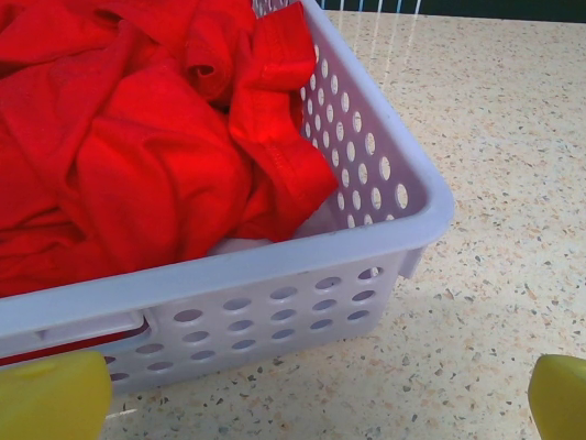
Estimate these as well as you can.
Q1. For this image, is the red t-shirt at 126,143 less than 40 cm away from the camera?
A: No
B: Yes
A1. B: Yes

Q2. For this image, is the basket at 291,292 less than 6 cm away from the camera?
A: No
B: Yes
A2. A: No

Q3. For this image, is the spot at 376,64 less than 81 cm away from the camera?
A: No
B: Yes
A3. B: Yes

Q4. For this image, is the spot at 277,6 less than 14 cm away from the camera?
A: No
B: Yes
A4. A: No

